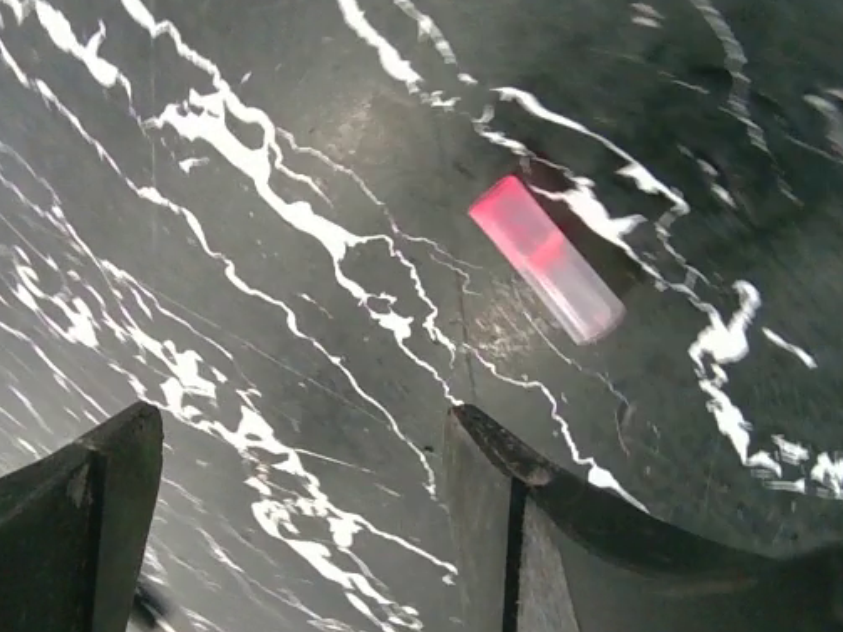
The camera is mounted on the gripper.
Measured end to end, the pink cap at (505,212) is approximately 40 millimeters.
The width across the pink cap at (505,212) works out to 12 millimeters.
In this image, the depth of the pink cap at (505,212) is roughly 155 millimeters.
